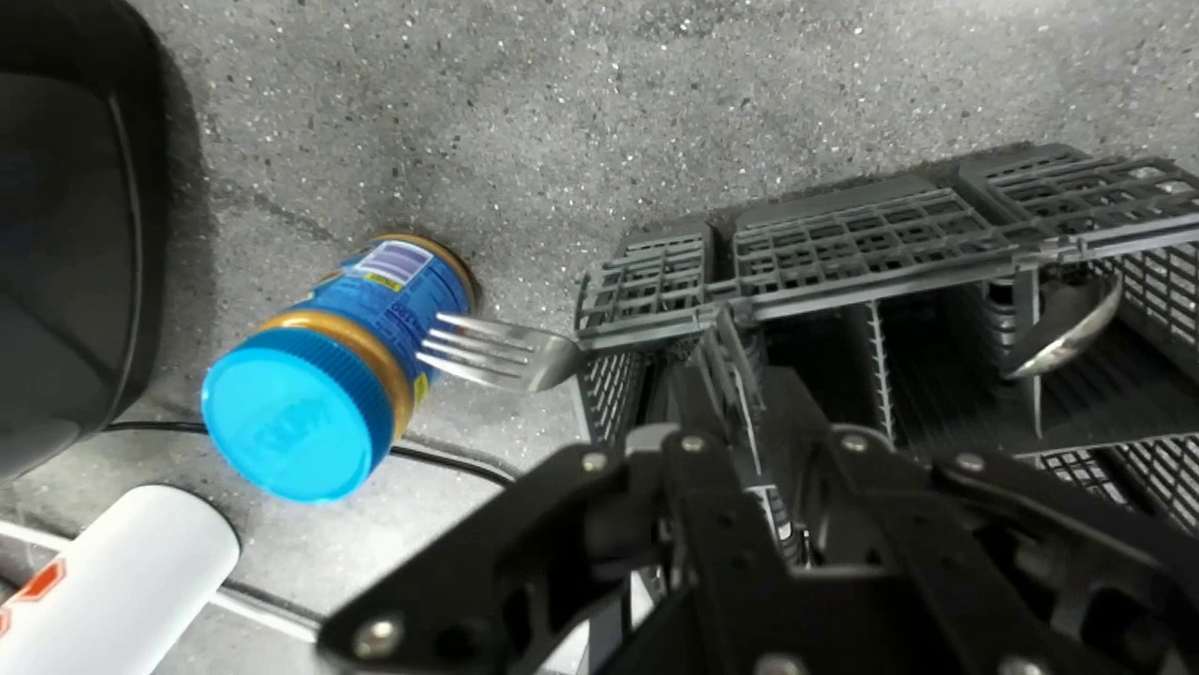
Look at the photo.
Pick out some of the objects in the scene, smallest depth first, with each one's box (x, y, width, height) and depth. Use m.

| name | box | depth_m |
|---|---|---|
| metal spoon | [999, 276, 123, 103] | 0.220 |
| black plastic appliance | [0, 0, 168, 476] | 0.313 |
| white cylindrical container | [0, 486, 240, 189] | 0.400 |

